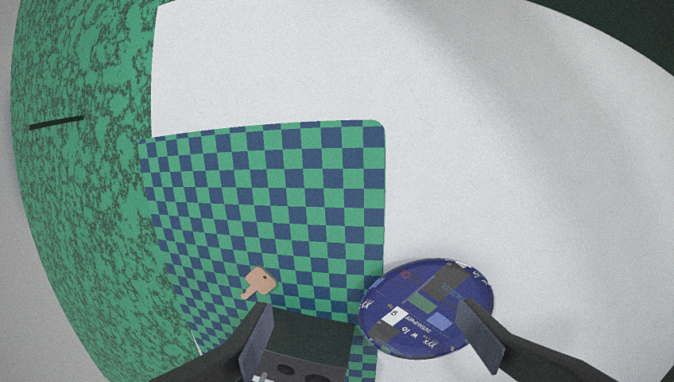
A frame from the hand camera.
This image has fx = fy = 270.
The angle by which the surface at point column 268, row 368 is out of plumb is 89°.
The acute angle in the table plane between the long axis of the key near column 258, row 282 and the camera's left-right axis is 46°.
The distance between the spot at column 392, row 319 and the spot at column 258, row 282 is 0.139 m.
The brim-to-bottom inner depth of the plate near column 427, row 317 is 0.009 m.
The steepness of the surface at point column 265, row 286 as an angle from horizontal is 0°.
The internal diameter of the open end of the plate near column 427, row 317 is 0.130 m.
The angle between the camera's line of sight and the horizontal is 70°.
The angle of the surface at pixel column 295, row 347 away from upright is 0°.
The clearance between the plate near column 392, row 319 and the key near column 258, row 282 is 0.085 m.
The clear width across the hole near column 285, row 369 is 0.018 m.
